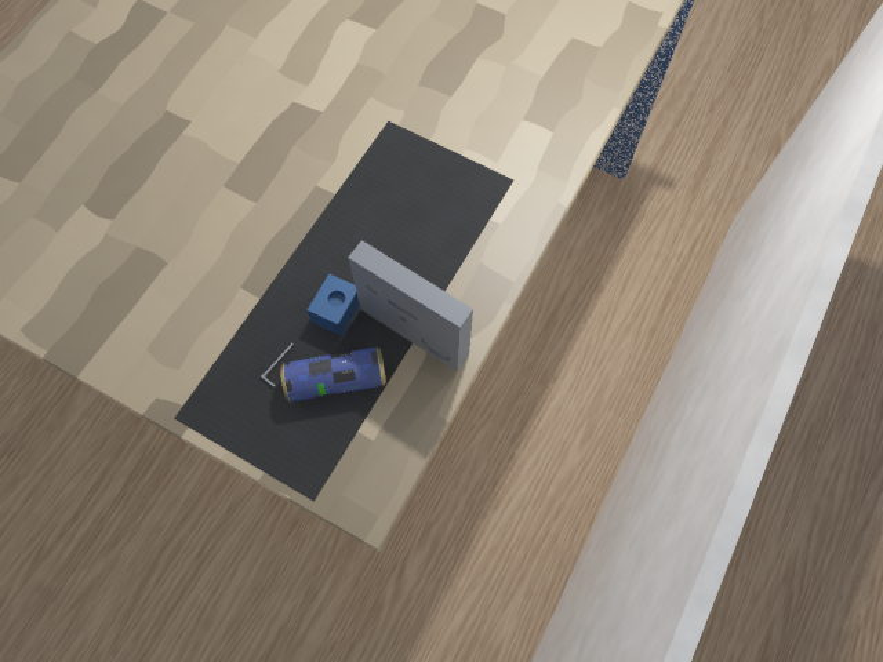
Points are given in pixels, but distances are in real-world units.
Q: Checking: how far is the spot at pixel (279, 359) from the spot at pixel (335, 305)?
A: 11 cm
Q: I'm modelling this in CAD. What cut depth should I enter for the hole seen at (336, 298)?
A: 1 cm
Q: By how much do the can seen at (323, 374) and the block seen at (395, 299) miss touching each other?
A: 4 cm
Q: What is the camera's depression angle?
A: 68 deg
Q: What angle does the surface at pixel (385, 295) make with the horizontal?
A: 90 deg
